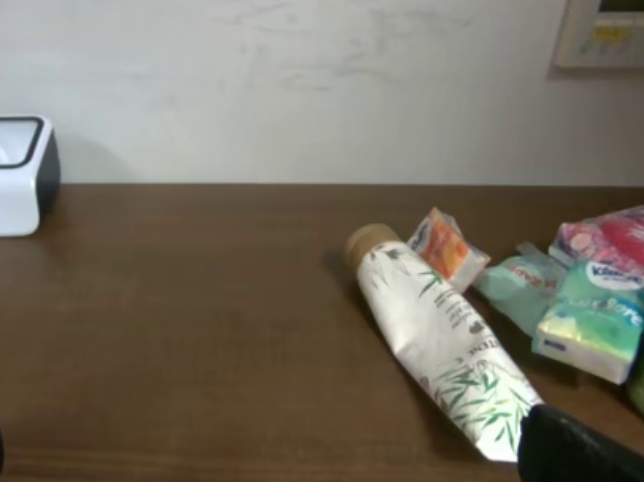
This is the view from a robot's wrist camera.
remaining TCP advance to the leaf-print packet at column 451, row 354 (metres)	0.192
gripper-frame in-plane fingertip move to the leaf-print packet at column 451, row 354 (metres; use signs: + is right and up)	[0.122, -0.124]
